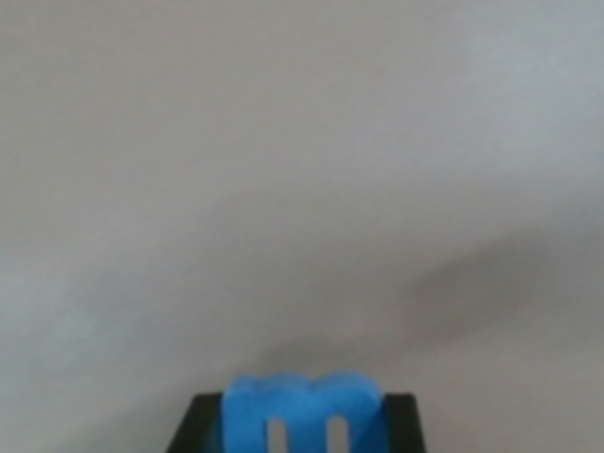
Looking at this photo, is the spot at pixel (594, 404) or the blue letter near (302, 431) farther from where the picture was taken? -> The spot at pixel (594, 404), by depth.
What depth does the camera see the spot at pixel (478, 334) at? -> Looks like 8.4 inches.
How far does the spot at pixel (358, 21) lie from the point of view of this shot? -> It's roughly 8.5 inches from the lens.
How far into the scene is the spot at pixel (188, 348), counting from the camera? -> It's 9.3 inches away.
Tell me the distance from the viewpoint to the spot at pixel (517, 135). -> About 8.1 inches.
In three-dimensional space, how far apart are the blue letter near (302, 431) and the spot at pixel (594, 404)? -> Just about 4.3 inches.
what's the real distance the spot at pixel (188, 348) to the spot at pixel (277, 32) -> 4.4 inches or so.
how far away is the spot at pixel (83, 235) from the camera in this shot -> Roughly 9.5 inches from the viewpoint.
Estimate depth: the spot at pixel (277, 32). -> About 8.7 inches.
